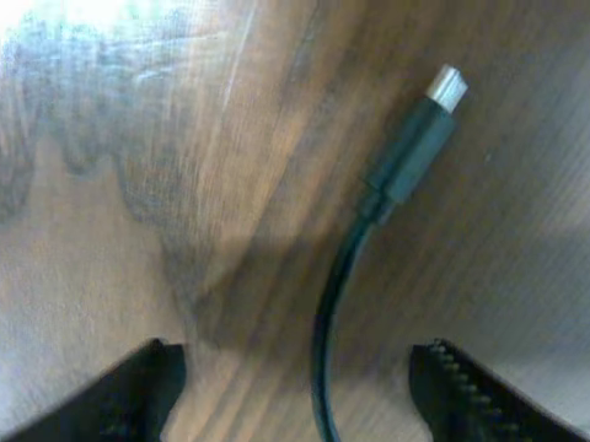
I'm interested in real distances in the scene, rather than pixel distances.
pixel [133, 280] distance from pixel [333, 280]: 2.0 inches
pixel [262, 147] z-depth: 3.3 inches
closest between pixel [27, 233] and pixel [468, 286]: pixel [27, 233]
